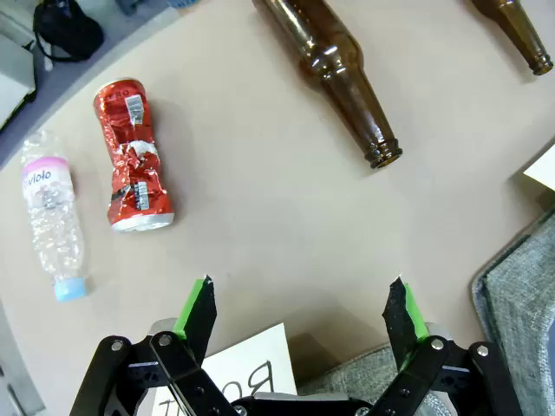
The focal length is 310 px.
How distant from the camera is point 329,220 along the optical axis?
24.1 centimetres

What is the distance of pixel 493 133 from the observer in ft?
0.734

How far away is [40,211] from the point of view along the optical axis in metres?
0.246

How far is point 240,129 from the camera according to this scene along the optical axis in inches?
10.17

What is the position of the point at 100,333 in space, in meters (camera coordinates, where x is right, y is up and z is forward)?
(-0.178, -0.121, 0.265)

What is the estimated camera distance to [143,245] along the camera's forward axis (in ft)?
0.867

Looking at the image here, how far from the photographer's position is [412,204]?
23.1 centimetres

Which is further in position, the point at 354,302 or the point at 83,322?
the point at 83,322

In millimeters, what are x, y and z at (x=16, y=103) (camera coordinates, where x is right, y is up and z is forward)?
(-1643, 686, 1395)

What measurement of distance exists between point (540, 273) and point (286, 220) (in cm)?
19.4

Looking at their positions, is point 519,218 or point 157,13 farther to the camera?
point 157,13

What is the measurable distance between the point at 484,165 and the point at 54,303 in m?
0.449

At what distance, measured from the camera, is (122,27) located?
1348 mm

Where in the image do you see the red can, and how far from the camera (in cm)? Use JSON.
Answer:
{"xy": [132, 155], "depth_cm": 22.0}

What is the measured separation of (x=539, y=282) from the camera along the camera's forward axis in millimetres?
147

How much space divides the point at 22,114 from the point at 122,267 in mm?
1972

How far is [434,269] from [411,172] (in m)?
0.079
